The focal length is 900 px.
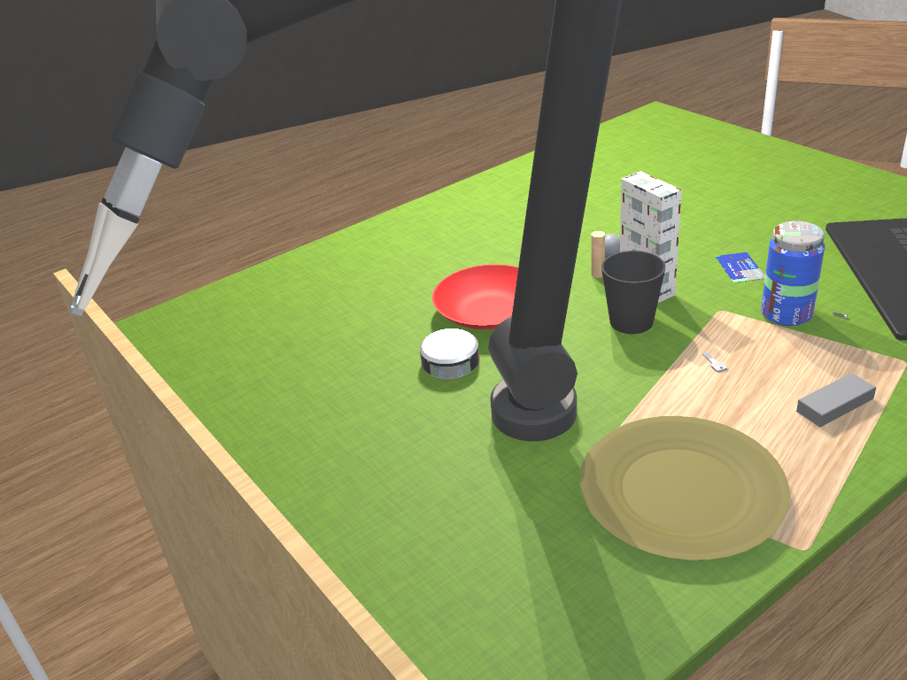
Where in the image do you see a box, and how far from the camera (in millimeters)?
(652, 222), 1338 millimeters

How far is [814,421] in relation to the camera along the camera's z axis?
1145 millimetres

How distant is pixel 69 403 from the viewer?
272.3 centimetres

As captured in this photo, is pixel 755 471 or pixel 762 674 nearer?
pixel 755 471

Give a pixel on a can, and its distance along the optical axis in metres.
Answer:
[449, 353], 1.281 metres

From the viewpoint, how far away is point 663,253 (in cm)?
135.7

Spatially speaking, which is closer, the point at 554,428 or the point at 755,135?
the point at 554,428

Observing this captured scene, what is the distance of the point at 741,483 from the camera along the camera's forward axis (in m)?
1.066

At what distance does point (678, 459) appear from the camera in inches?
43.65

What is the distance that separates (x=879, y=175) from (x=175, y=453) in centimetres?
134.7

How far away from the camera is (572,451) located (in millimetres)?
1145

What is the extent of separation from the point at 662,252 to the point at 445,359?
14.57 inches

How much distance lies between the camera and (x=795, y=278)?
1.272m

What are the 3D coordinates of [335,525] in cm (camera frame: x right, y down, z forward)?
(-14.1, 22.1, 107.4)

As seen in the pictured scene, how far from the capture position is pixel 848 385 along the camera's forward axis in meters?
1.170

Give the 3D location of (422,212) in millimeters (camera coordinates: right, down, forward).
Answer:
(-58, -243, 1729)

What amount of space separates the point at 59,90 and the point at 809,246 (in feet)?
11.996

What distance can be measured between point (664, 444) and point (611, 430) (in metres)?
0.073
